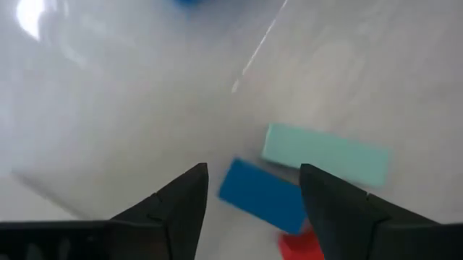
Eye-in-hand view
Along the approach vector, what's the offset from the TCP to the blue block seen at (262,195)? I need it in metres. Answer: 0.058
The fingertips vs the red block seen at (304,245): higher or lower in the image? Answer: higher
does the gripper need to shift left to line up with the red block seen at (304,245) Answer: no
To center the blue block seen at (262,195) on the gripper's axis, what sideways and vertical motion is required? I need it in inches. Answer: right: 0.5 and down: 2.1
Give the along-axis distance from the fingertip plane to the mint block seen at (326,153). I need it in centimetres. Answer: 7.0
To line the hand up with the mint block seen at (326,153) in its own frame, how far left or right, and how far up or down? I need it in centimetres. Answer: right: 6.2 and down: 2.3
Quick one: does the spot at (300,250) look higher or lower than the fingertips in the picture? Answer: lower
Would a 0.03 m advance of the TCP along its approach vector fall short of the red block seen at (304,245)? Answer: yes
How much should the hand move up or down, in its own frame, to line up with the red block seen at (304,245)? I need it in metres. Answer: down: 0.089
